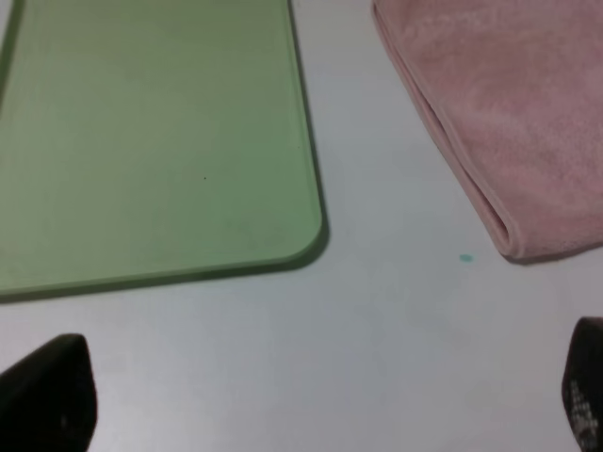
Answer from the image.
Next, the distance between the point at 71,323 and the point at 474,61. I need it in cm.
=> 37.6 centimeters
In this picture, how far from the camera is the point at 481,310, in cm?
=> 38.2 centimeters
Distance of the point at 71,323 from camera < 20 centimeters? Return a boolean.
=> False
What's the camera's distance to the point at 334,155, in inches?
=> 18.1 inches
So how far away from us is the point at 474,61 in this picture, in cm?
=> 48.6 centimeters
